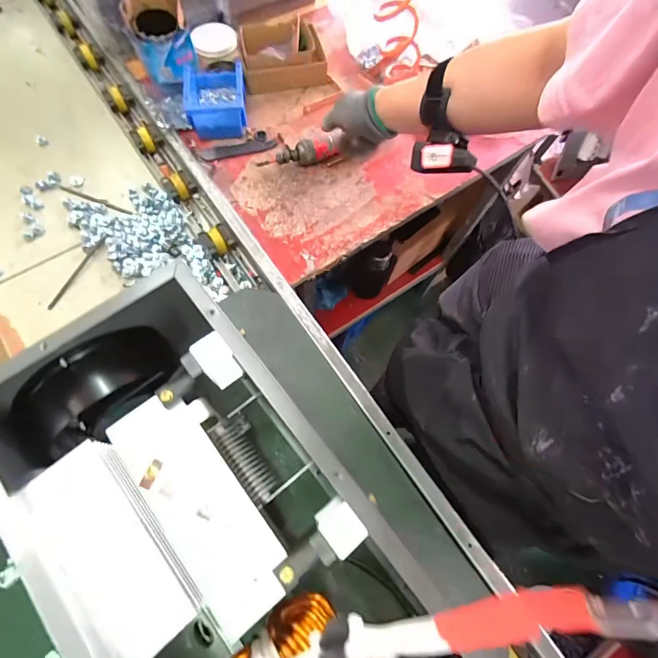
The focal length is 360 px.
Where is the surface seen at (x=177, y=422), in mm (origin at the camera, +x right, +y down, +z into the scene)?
(-134, 81, 305)

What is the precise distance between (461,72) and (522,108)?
7.3cm

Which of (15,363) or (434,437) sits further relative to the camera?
(434,437)

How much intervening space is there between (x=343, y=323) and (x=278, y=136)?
56.5 centimetres

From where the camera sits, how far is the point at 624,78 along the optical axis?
0.718ft

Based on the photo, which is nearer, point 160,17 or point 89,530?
point 89,530

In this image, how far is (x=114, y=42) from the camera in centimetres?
73.9

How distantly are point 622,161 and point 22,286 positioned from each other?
2.761 feet

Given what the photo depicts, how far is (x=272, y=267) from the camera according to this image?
0.59 metres

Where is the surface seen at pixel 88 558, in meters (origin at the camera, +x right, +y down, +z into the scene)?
(-0.190, 0.180, 0.268)

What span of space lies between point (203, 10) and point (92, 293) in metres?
0.68

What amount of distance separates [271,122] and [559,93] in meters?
0.62

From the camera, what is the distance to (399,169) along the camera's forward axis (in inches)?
28.29

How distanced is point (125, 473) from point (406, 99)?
19.78 inches

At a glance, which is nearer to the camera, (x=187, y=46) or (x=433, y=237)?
(x=187, y=46)

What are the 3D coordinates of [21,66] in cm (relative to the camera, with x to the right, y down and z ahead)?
(-74.9, -63.5, 83.5)

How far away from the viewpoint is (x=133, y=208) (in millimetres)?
698

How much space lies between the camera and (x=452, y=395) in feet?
1.31

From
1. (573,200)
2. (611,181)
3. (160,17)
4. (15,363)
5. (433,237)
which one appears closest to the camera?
(611,181)

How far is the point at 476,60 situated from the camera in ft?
1.19

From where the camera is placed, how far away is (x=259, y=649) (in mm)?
274

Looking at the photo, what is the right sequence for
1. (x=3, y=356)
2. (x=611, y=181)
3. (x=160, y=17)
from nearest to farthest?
(x=611, y=181)
(x=3, y=356)
(x=160, y=17)

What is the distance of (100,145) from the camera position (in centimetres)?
75.7
